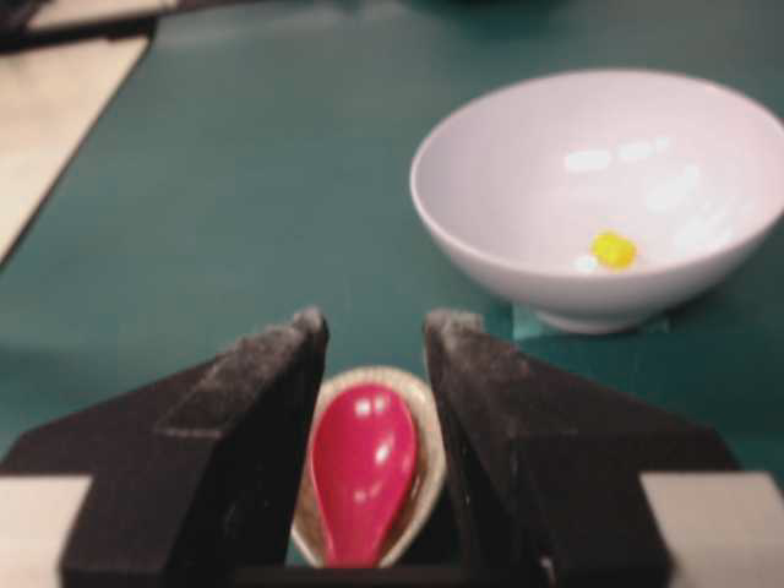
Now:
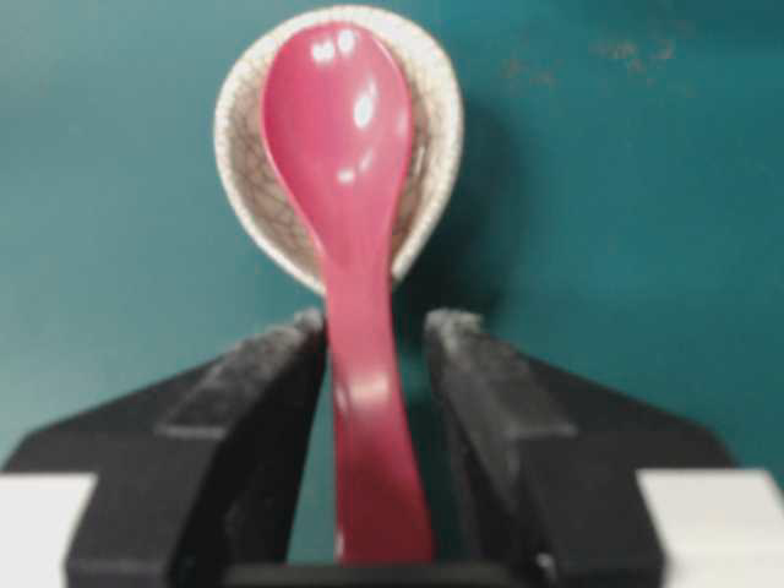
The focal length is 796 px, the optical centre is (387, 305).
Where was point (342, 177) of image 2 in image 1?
[357, 496]
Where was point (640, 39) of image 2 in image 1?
hidden
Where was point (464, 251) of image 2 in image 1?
[444, 559]
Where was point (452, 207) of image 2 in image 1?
[443, 523]
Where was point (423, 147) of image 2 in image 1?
[419, 479]
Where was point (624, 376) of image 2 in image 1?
out of view
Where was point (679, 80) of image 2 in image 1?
hidden
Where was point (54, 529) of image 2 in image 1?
on the gripper
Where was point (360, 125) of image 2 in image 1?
[378, 457]
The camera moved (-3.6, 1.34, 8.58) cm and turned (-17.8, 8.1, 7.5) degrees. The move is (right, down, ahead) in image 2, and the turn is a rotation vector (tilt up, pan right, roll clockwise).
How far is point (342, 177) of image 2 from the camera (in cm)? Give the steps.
Match in image 1: (357, 496)
Lens distortion: small
Corrected for the turn = (357, 496) rotated by (17.8, -8.1, -7.5) degrees = (254, 256)
Disparity in x = 254 - 342 = -88 px
Pixels from centre = 254 - 387 = -133 px
Depth = (focal length * move right - pixels from centre * move ahead) / disparity = (796 * (-3.6) - (-133) * 8.58) / (-88) = (-2865.6 - (-1141.14)) / (-88) = -1724.46 / (-88) = 19.6 cm
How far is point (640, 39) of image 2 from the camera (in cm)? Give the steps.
Match in image 1: hidden, so can't triangulate
Depth: about 24.0 cm
